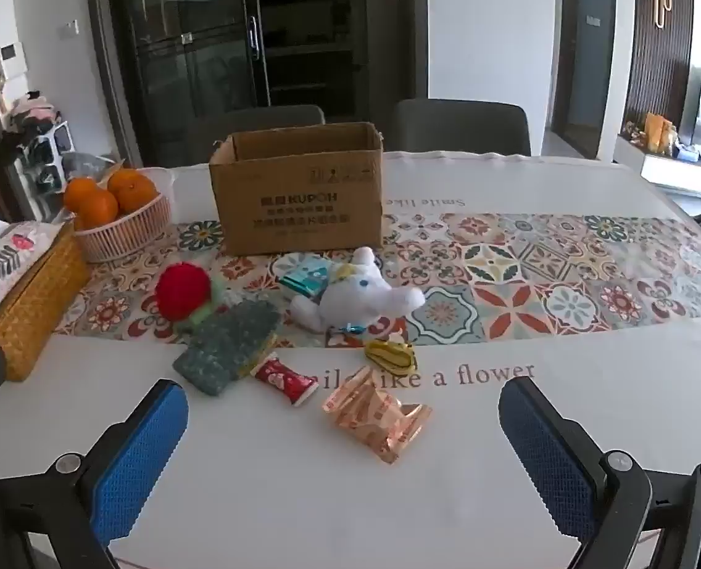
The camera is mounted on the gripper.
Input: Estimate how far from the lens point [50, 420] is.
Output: 0.334 meters
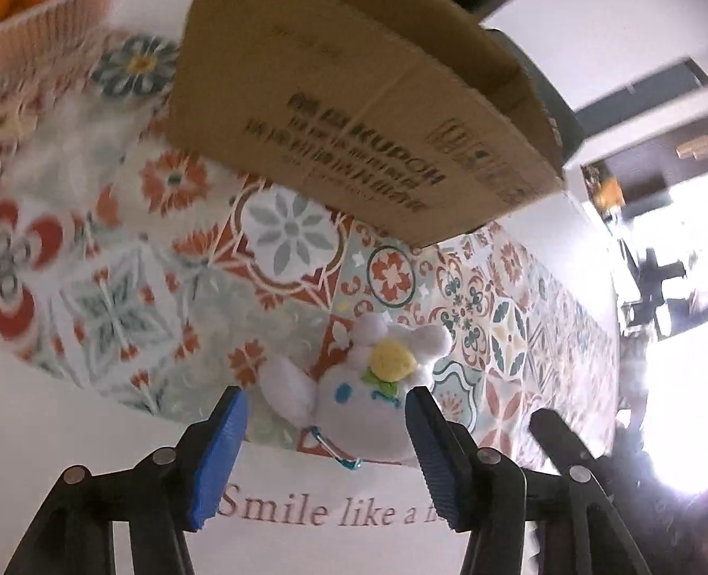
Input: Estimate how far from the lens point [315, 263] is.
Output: 0.242 meters
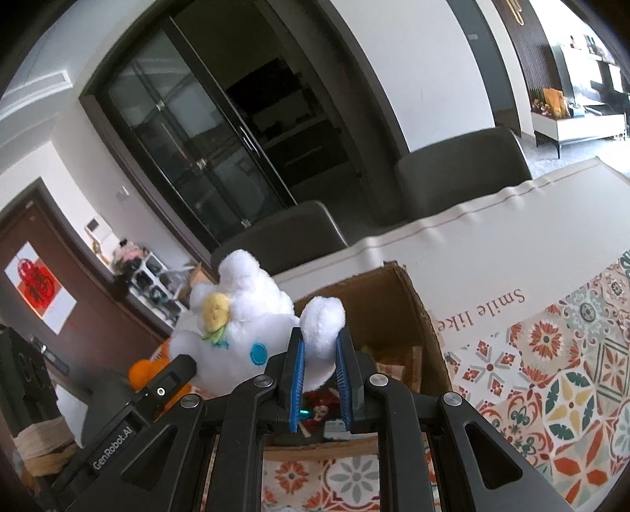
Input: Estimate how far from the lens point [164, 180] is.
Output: 1.323 meters
